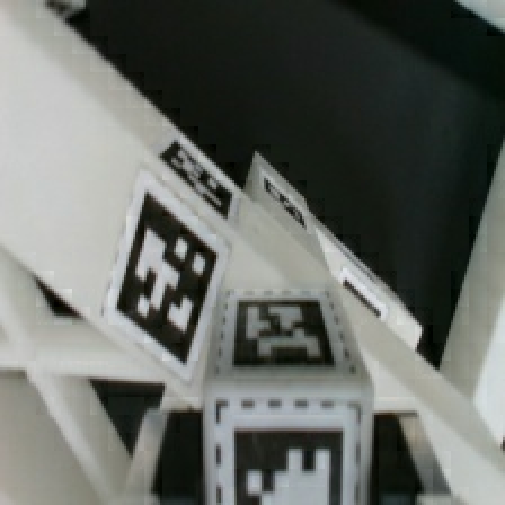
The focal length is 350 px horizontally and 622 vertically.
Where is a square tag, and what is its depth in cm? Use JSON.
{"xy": [170, 269], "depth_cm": 9.2}
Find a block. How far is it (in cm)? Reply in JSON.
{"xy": [287, 409], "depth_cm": 6.1}
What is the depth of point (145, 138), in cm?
9.0
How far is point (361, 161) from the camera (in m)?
0.185
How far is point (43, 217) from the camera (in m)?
0.090
